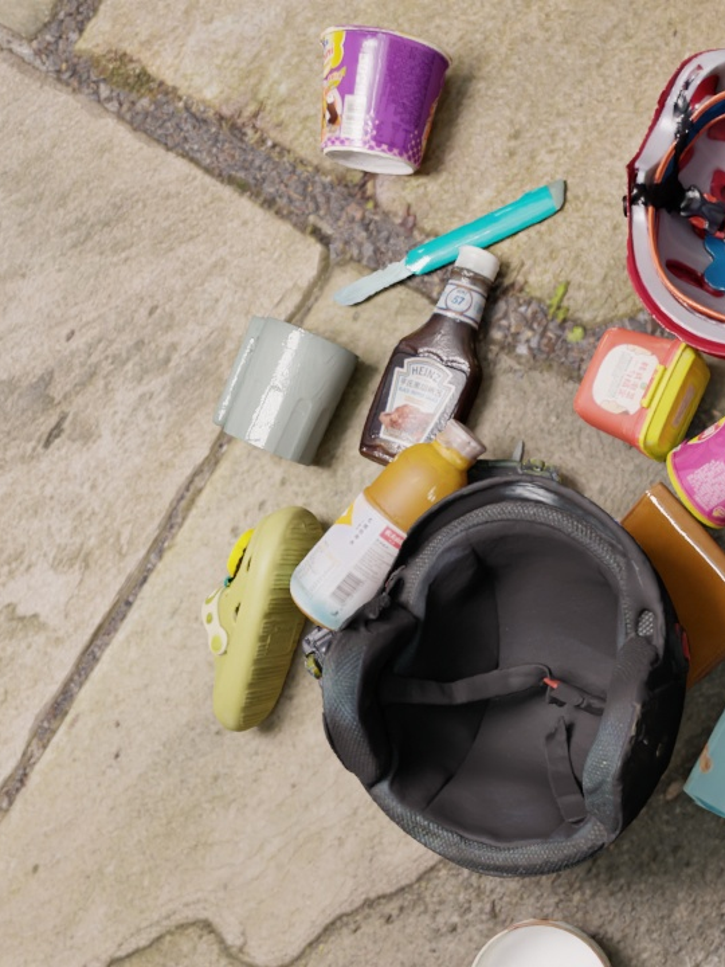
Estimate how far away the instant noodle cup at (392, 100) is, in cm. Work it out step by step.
Opposite edges: (384, 29), (384, 174)
Actual span ≈ 12.2 cm
Span in pixels = 174 − 29 = 145 px
Focal length ≈ 1230 px
Depth = focal length × actual span ÷ span in pixels = 1230 × 12.2 ÷ 145 = 103.5 cm
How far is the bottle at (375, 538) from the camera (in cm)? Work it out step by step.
Opposite edges: (466, 428), (304, 614)
Actual span ≈ 19.4 cm
Span in pixels = √((466 − 304)² + (614 − 428)²) = 247 px
Depth = focal length × actual span ÷ span in pixels = 1230 × 19.4 ÷ 247 = 96.6 cm
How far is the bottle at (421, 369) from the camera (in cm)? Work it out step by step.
Opposite edges: (468, 245), (383, 465)
Actual span ≈ 19.6 cm
Span in pixels = √((468 − 383)² + (465 − 245)²) = 236 px
Depth = focal length × actual span ÷ span in pixels = 1230 × 19.6 ÷ 236 = 102.2 cm
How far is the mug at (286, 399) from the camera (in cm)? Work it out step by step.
Opposite edges: (308, 331), (258, 448)
Actual span ≈ 10.8 cm
Span in pixels = √((308 − 258)² + (448 − 331)²) = 127 px
Depth = focal length × actual span ÷ span in pixels = 1230 × 10.8 ÷ 127 = 104.6 cm
